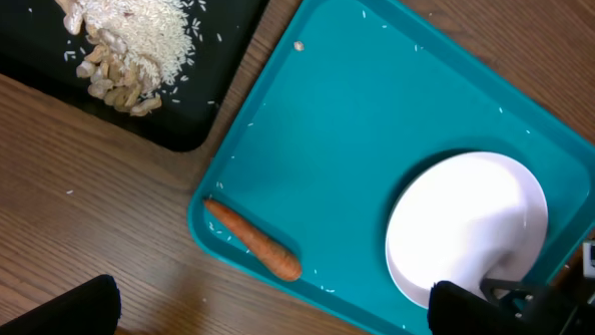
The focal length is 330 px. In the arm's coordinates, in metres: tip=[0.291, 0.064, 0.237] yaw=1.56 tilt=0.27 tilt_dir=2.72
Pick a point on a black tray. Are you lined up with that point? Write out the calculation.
Black tray: at (12, 38)
Going straight down, the gripper lands at: (248, 161)
Error right in the image: about -0.210 m
Error up in the image: about 0.112 m
Image right, in the arm's axes = (cos(yaw), sin(yaw)) = (cos(1.56), sin(1.56)) = (0.011, 1.000)
Image up, in the arm's axes = (-sin(yaw), cos(yaw)) = (-1.000, 0.011)
Move = error right * image right + error up * image up = -0.210 * (0.011, 1.000) + 0.112 * (-1.000, 0.011) = (-0.114, -0.209) m
Goal = tip + move = (0.291, 0.064) + (-0.114, -0.209) = (0.177, -0.145) m
Length of the move = sqrt((-0.114)^2 + (-0.209)^2) = 0.238 m
Lined up (within 0.02 m)? 0.238 >= 0.02, so no
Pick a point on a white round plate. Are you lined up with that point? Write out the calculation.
White round plate: at (467, 232)
Going straight down, the gripper lands at: (248, 161)
Error right in the image: about 0.248 m
Error up in the image: about -0.083 m
Image right, in the arm's axes = (cos(yaw), sin(yaw)) = (cos(1.56), sin(1.56)) = (0.011, 1.000)
Image up, in the arm's axes = (-sin(yaw), cos(yaw)) = (-1.000, 0.011)
Move = error right * image right + error up * image up = 0.248 * (0.011, 1.000) + (-0.083) * (-1.000, 0.011) = (0.086, 0.247) m
Goal = tip + move = (0.291, 0.064) + (0.086, 0.247) = (0.377, 0.311) m
Length of the move = sqrt(0.086^2 + 0.247^2) = 0.262 m
Lined up (within 0.02 m)? 0.262 >= 0.02, so no
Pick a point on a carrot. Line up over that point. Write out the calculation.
Carrot: at (279, 261)
Going straight down, the gripper lands at: (248, 161)
Error right in the image: about 0.030 m
Error up in the image: about -0.101 m
Image right, in the arm's axes = (cos(yaw), sin(yaw)) = (cos(1.56), sin(1.56)) = (0.011, 1.000)
Image up, in the arm's axes = (-sin(yaw), cos(yaw)) = (-1.000, 0.011)
Move = error right * image right + error up * image up = 0.030 * (0.011, 1.000) + (-0.101) * (-1.000, 0.011) = (0.101, 0.029) m
Goal = tip + move = (0.291, 0.064) + (0.101, 0.029) = (0.392, 0.093) m
Length of the move = sqrt(0.101^2 + 0.029^2) = 0.105 m
Lined up already (within 0.02 m)? 0.105 >= 0.02, so no
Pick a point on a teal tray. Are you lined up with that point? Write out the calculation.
Teal tray: at (378, 102)
Going straight down, the gripper lands at: (248, 161)
Error right in the image: about 0.130 m
Error up in the image: about 0.059 m
Image right, in the arm's axes = (cos(yaw), sin(yaw)) = (cos(1.56), sin(1.56)) = (0.011, 1.000)
Image up, in the arm's axes = (-sin(yaw), cos(yaw)) = (-1.000, 0.011)
Move = error right * image right + error up * image up = 0.130 * (0.011, 1.000) + 0.059 * (-1.000, 0.011) = (-0.058, 0.131) m
Goal = tip + move = (0.291, 0.064) + (-0.058, 0.131) = (0.233, 0.195) m
Length of the move = sqrt((-0.058)^2 + 0.131^2) = 0.143 m
Lined up (within 0.02 m)? 0.143 >= 0.02, so no
